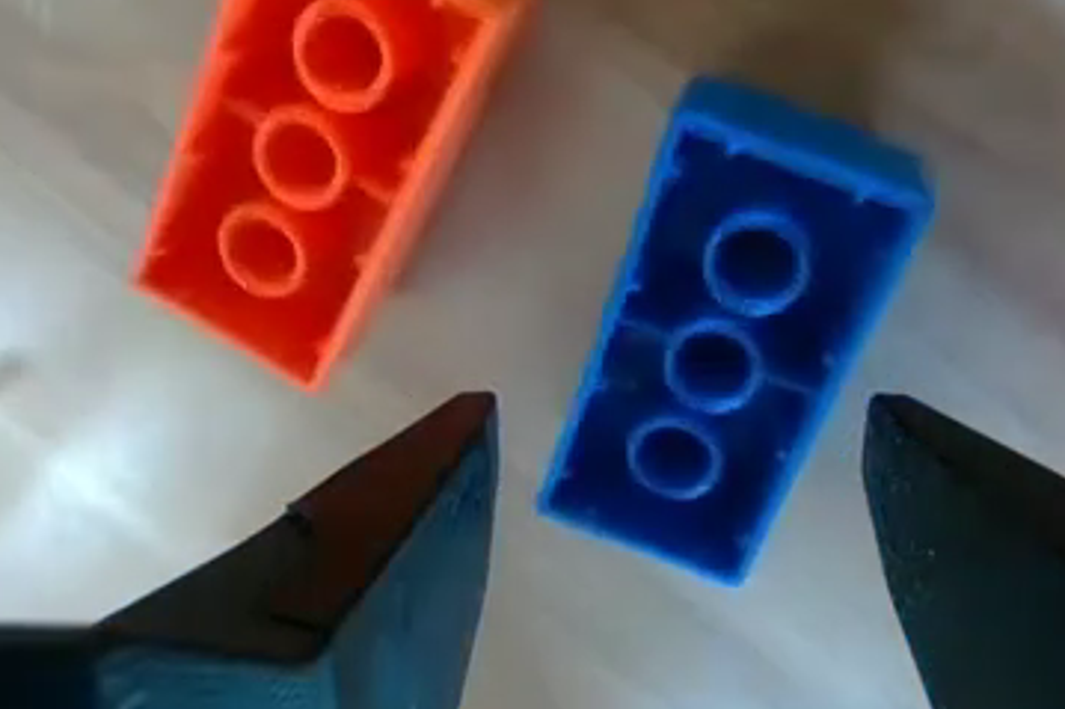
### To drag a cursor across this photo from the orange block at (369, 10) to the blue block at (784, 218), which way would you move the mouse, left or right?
Right

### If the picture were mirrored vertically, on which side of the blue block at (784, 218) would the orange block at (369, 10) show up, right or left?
Left

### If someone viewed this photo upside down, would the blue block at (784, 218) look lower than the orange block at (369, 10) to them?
No

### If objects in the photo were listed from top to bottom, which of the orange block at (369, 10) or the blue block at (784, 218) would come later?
The blue block

